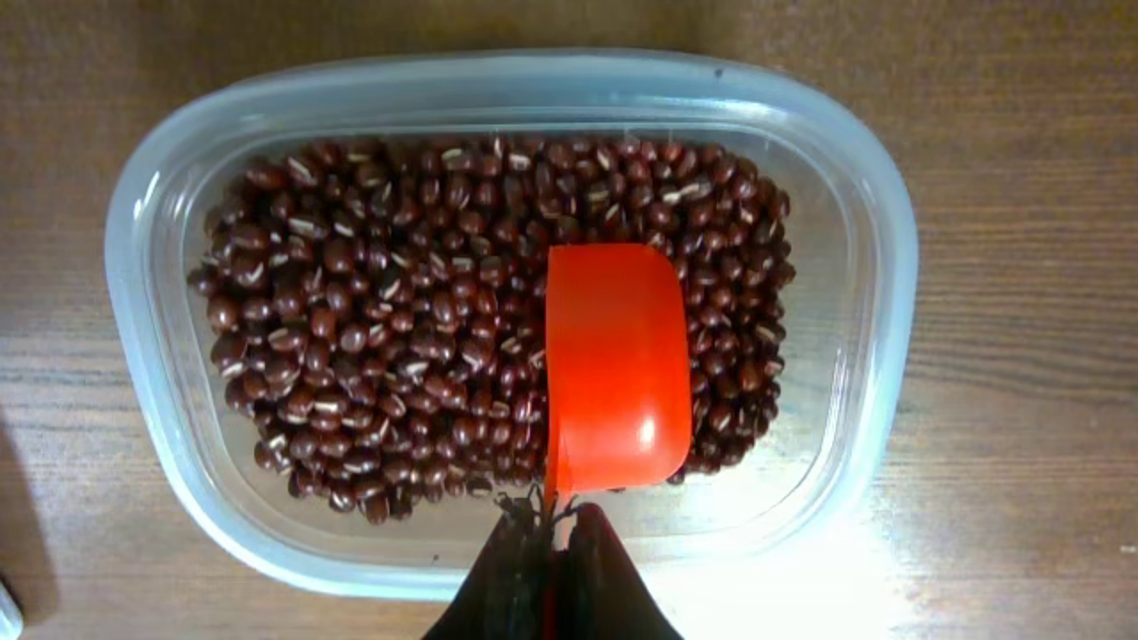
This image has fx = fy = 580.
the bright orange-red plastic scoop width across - 0.029 m
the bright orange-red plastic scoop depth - 0.119 m
